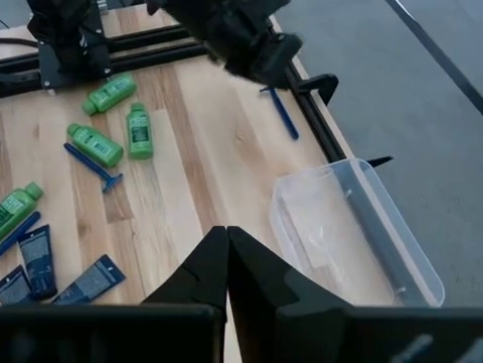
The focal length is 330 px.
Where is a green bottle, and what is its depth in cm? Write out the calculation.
Location: (17, 206)
Edges: (2, 202), (20, 222)
Size in pixels = sqrt((20 - 2)^2 + (222 - 202)^2) = 27 px
Real size: about 3.9 cm
Distance from the camera = focal length * real size / size in pixels = 330 * 3.9 / 27 = 47.7 cm
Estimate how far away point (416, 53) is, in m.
1.907
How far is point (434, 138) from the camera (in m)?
1.621
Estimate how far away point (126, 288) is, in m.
0.441
